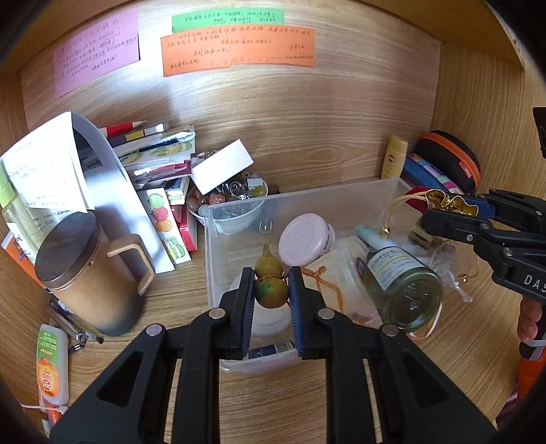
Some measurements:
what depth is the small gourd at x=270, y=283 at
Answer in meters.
0.11 m
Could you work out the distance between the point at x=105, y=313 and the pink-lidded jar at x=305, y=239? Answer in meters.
0.21 m
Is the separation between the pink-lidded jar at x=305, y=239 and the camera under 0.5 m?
yes
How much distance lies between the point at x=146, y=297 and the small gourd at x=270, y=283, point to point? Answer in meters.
0.19 m
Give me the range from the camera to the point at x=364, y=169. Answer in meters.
0.39 m
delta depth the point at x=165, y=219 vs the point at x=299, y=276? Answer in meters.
0.09 m
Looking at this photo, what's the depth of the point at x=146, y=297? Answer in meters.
0.21 m
